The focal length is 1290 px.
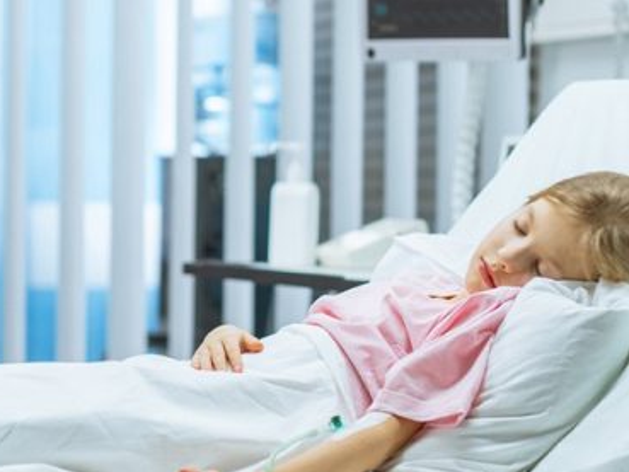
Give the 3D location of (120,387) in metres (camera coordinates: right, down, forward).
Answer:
(-0.22, 0.17, 1.46)

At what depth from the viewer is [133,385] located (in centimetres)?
146

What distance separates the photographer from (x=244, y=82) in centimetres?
272

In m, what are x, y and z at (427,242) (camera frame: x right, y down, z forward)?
(0.16, 0.01, 1.84)

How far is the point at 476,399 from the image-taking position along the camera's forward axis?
57.1 inches

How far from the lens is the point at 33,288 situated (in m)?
2.67

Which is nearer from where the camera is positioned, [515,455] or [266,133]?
[515,455]

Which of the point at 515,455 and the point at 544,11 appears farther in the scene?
the point at 544,11

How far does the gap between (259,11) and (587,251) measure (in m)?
1.42

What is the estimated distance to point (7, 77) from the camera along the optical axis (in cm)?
256

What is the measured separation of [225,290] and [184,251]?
149mm

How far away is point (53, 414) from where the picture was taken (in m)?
1.37

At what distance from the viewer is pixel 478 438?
1.42 meters

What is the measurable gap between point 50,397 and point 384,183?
1552mm

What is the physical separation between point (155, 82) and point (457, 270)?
3.74ft

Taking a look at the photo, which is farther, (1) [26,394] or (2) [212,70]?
(2) [212,70]

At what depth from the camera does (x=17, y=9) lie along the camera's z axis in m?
2.53

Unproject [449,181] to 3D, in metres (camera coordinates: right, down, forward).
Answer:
(0.30, -0.12, 2.88)

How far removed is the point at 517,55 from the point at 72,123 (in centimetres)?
89

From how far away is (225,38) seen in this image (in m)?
2.76

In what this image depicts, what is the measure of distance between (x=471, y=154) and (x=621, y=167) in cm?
78
